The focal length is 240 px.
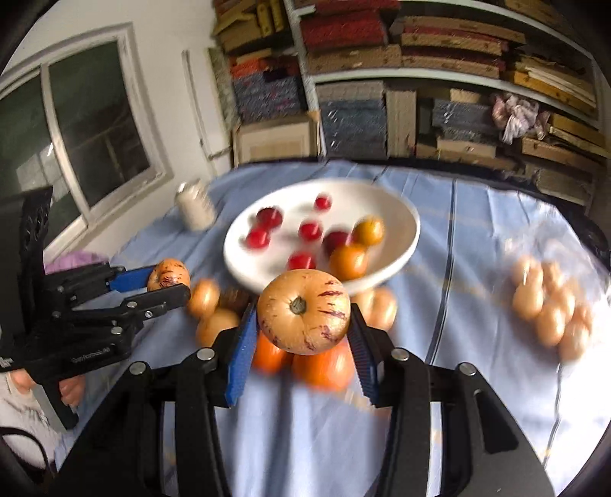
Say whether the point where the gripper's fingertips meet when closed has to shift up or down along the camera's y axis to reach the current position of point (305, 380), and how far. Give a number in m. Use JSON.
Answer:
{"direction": "down", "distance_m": 0.060}

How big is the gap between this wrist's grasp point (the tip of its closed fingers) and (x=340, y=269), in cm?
10.7

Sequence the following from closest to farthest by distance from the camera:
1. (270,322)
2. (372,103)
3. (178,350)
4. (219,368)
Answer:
(219,368) → (270,322) → (178,350) → (372,103)

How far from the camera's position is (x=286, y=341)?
114 mm

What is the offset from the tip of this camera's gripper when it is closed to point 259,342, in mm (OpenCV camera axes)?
(-35, 36, 47)

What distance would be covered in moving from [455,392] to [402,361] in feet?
0.08

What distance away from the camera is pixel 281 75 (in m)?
1.28

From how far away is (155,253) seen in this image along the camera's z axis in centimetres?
40.2

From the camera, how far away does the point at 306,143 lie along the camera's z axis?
1.29 metres

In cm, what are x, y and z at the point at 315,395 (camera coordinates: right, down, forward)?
(1.1, 11.9, 16.7)

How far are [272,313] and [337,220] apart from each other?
25.4 centimetres

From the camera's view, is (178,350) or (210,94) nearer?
(178,350)

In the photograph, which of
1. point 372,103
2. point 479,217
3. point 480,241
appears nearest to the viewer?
point 480,241

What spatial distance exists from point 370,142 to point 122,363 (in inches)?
56.58

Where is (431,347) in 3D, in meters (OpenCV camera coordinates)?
(0.115, 0.085, 0.172)

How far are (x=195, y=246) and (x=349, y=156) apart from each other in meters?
1.23

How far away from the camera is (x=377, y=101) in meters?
1.06

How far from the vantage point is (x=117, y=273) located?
0.511 feet

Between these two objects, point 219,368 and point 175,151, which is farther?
point 175,151

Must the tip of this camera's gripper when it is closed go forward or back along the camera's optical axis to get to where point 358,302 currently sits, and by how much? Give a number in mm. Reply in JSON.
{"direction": "forward", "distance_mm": 70}

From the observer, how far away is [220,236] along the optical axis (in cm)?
38.3

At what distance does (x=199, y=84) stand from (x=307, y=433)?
175.9 cm

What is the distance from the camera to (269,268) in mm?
292

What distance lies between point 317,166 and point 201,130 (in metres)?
1.18

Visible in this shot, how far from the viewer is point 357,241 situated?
0.888 ft

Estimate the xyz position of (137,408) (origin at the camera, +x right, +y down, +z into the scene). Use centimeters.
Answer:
(-5.2, 4.9, 4.7)

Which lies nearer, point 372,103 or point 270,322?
point 270,322
